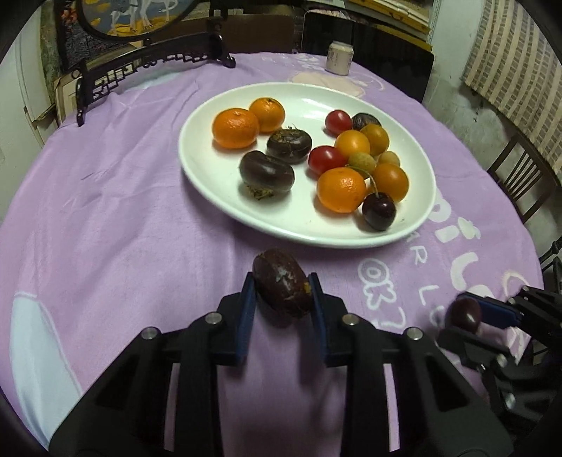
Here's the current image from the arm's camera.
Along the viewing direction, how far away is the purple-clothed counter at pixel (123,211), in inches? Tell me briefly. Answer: Maybe 5.9 inches.
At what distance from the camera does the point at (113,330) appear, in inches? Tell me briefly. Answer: It's 3.8 inches away.
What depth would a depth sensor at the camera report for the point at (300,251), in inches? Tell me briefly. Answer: 6.0 inches or so.
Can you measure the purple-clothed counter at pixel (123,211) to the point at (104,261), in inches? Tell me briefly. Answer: My estimate is 1.9 inches.
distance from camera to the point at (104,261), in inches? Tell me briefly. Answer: Estimated at 4.8 inches.
